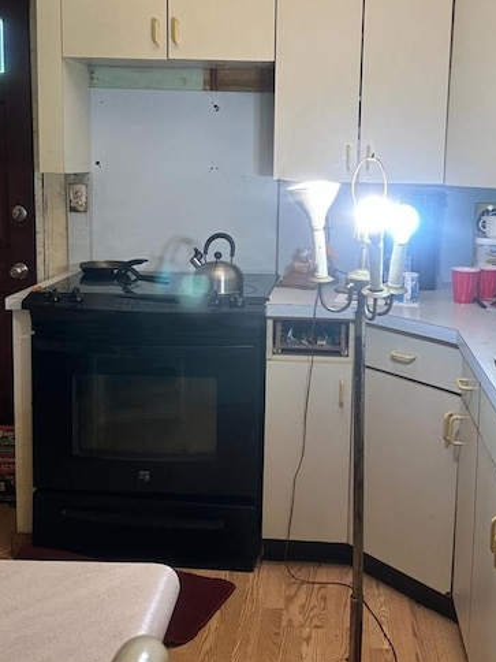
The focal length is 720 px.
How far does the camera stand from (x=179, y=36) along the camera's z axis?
2459 millimetres

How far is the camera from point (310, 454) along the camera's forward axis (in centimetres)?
250

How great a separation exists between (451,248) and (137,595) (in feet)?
6.84

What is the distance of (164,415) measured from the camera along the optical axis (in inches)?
99.6

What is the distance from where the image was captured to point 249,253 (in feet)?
9.56

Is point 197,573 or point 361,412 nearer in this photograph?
point 361,412

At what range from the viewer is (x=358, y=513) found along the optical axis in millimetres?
1807

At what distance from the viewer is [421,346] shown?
7.21ft

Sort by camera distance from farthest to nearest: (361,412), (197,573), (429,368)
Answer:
(197,573), (429,368), (361,412)

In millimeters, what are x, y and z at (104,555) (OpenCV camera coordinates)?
(-489, 766, 2628)

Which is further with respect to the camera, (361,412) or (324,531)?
(324,531)

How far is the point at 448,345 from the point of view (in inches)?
83.2

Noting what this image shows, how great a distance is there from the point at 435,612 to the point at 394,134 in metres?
1.57

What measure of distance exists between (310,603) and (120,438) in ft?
2.72

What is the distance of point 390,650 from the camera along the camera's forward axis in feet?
7.20

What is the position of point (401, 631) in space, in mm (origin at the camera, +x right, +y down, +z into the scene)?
(469, 902, 2272)

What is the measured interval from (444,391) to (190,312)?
0.85m

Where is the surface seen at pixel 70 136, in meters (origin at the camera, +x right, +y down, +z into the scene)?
(-0.66, -0.73, 2.68)

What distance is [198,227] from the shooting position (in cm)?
292

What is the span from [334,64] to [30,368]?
1491 mm

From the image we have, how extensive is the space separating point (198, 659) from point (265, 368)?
0.87 meters

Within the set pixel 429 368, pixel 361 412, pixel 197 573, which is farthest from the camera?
pixel 197 573

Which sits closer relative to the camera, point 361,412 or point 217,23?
point 361,412
